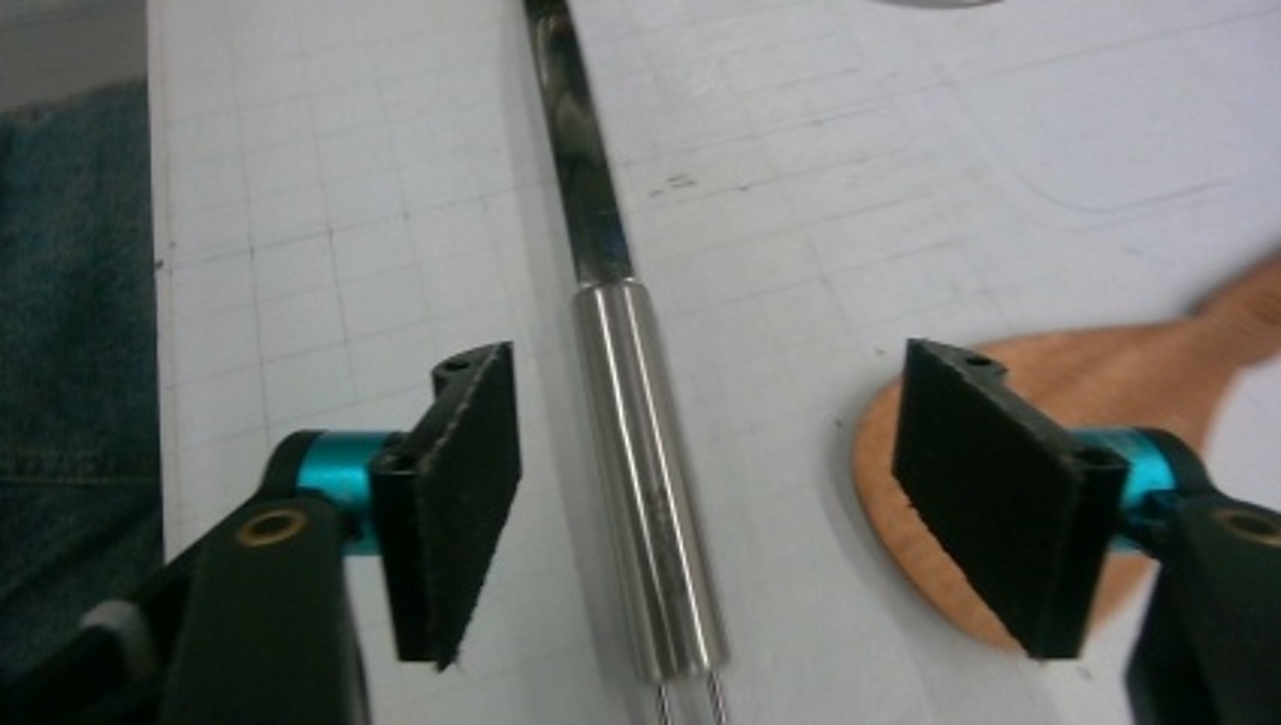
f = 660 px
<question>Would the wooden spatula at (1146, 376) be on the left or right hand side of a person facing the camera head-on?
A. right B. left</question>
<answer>B. left</answer>
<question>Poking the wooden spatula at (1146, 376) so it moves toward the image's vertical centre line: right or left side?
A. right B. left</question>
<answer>A. right</answer>
